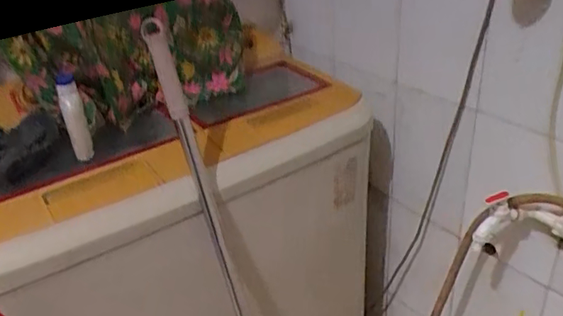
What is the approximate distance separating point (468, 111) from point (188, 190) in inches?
20.32

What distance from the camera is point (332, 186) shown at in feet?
3.21

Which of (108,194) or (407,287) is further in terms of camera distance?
(407,287)

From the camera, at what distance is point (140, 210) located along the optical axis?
78.7cm

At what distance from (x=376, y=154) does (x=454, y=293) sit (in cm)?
35.8

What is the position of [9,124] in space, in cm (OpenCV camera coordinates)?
(-50.7, -6.3, 98.0)

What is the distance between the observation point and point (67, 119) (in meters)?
0.83

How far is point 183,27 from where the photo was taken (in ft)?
3.43

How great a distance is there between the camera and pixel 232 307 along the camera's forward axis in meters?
1.02

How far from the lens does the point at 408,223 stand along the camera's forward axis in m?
1.24

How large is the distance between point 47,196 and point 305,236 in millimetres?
448

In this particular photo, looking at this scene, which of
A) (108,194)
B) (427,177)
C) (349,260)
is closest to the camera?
(108,194)

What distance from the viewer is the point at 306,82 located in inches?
43.41

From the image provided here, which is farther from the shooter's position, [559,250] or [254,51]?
[254,51]

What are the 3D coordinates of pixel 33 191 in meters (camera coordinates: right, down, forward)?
(-0.369, 0.050, 0.781)

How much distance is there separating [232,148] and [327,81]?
239 mm

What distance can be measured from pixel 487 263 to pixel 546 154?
264 mm

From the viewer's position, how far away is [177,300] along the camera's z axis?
105.9cm

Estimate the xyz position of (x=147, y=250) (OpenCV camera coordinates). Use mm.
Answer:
(-262, 181, 1028)

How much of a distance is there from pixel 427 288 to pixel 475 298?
15.5 centimetres

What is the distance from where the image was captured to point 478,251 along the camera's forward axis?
1.07m

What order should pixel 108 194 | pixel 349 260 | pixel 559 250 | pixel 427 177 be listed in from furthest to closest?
pixel 427 177 → pixel 349 260 → pixel 559 250 → pixel 108 194

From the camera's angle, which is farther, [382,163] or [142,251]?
[382,163]
